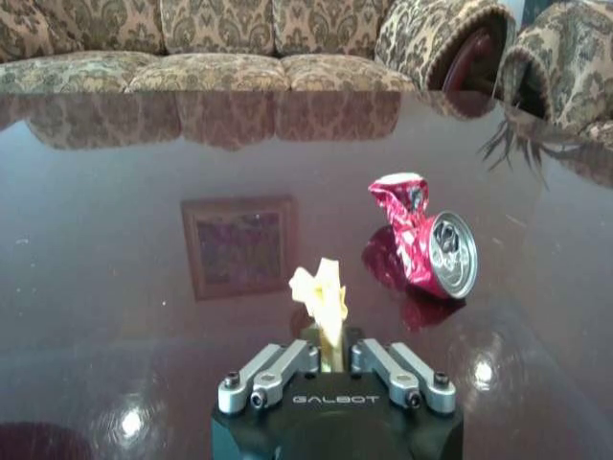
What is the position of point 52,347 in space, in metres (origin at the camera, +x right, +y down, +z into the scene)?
(-0.195, 0.064, 0.235)

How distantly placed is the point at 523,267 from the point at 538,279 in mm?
16

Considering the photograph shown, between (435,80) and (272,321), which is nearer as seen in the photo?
(272,321)

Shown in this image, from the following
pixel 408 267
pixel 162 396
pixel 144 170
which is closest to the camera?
pixel 162 396

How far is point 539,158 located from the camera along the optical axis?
1.751ft

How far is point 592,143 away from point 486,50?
0.744 m

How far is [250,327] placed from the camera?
0.826 ft

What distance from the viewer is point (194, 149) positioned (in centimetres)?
51.5

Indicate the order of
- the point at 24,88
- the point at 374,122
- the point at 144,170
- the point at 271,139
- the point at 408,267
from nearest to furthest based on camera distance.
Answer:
the point at 408,267 → the point at 144,170 → the point at 271,139 → the point at 374,122 → the point at 24,88

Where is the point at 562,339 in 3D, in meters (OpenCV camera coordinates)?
(0.206, 0.064, 0.250)

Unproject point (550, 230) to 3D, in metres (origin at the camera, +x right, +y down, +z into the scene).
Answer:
(0.290, -0.004, 0.370)

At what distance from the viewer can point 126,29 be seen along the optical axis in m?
1.466

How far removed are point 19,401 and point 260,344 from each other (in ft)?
0.519

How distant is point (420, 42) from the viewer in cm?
126.9

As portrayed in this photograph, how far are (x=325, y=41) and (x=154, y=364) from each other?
5.318 feet

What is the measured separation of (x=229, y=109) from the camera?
0.679 meters

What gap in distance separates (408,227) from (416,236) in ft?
0.040

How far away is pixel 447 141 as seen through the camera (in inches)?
22.86

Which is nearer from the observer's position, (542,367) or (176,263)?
(542,367)

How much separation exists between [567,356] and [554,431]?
0.066 m

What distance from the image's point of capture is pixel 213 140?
0.550 meters

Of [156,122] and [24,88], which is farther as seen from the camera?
[24,88]

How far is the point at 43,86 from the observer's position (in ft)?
3.323
